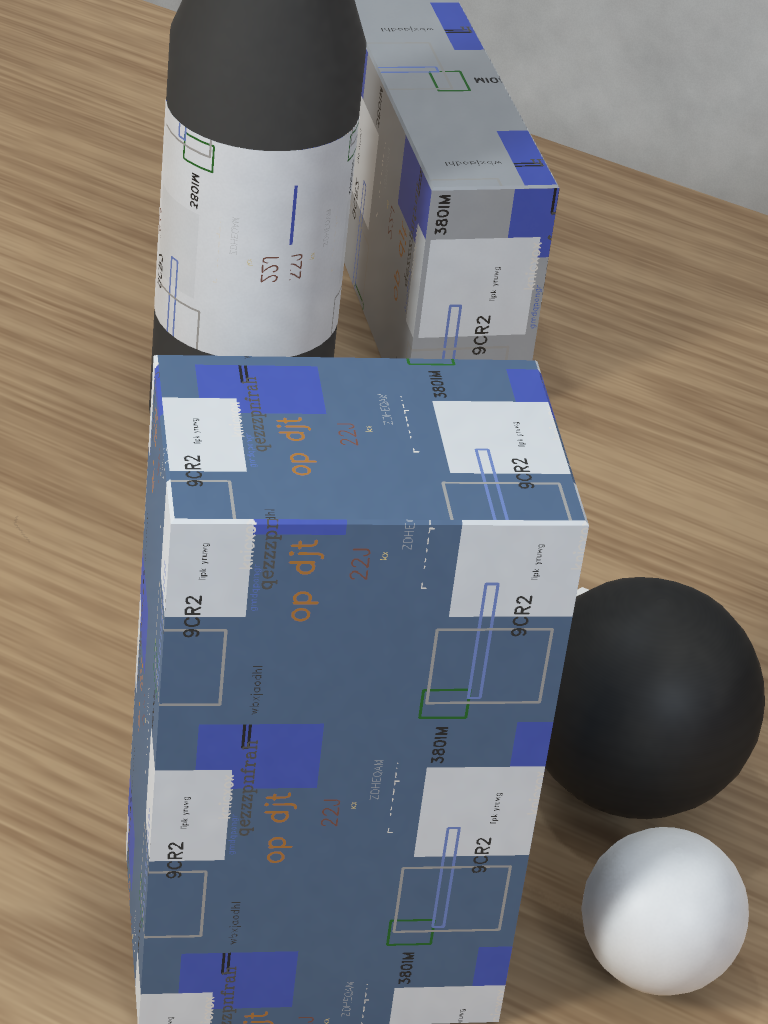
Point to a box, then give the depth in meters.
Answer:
(444, 193), 0.831 meters

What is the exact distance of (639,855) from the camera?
658 mm

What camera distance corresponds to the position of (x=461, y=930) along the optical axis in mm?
640

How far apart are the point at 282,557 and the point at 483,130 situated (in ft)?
1.100

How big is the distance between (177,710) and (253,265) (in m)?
0.251

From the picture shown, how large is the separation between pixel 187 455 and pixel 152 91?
50.6 centimetres

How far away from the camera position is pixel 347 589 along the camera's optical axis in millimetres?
571

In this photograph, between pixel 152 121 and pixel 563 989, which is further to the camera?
pixel 152 121

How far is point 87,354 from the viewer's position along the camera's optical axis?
0.892 meters

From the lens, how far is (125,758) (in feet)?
2.390

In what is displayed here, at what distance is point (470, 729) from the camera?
0.600m

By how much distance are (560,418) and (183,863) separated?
0.317m

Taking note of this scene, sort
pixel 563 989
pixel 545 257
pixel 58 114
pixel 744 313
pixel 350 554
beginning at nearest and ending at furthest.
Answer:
1. pixel 350 554
2. pixel 563 989
3. pixel 545 257
4. pixel 744 313
5. pixel 58 114

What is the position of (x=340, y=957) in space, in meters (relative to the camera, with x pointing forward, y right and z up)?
(0.640, -0.011, -0.110)

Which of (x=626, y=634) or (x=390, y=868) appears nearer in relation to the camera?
(x=390, y=868)

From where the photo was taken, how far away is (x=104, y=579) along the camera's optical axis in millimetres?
793

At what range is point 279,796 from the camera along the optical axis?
60.5cm

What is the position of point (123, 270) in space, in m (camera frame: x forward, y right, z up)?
(0.939, -0.094, 0.087)
